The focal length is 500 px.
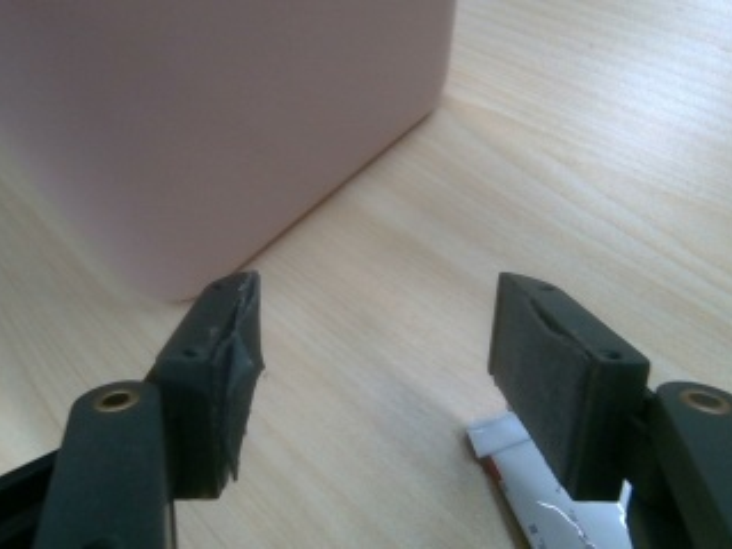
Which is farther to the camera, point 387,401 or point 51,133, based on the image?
point 387,401

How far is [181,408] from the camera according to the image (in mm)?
67

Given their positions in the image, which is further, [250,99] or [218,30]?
[250,99]

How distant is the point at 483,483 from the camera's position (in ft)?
0.428

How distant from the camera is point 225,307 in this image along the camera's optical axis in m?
0.083

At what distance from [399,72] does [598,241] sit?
0.283ft

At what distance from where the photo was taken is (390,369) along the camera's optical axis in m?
0.148

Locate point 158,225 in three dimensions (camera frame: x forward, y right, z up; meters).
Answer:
(0.131, -0.056, 0.013)

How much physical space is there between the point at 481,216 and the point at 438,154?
0.108 feet

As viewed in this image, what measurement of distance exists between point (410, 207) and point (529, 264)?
4.5 centimetres

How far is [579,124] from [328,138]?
0.102 meters

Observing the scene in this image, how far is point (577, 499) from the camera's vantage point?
2.98 inches

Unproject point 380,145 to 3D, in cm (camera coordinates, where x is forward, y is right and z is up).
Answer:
(18.7, 0.5, 4.8)

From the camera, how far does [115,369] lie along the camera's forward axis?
15.3 centimetres

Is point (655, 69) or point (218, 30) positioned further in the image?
point (655, 69)

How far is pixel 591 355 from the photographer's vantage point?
7.2cm

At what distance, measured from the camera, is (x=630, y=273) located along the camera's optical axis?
16.1cm

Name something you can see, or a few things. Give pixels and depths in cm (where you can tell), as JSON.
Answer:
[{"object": "pink box", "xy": [193, 117]}, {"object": "white paper scrap", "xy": [520, 481], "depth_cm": 12.3}]
